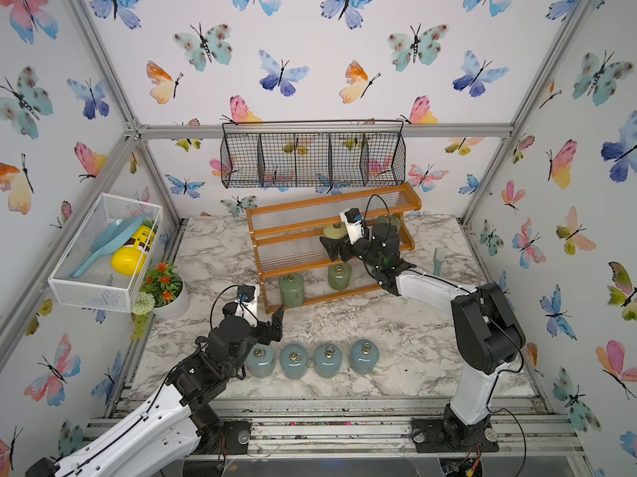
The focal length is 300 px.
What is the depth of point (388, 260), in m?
0.739
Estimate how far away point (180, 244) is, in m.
1.172
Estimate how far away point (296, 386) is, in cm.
83.7
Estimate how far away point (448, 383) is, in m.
0.839
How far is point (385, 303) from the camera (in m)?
0.998
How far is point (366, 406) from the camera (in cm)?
82.3
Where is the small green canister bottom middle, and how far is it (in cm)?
(339, 280), 97.8 cm
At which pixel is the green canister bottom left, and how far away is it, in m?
(291, 284), 0.923 m
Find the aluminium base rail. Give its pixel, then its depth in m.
(320, 426), 0.778 m
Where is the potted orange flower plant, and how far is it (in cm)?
(164, 293), 86.7 cm
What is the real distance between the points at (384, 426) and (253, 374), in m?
0.371
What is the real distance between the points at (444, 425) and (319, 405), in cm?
31.0
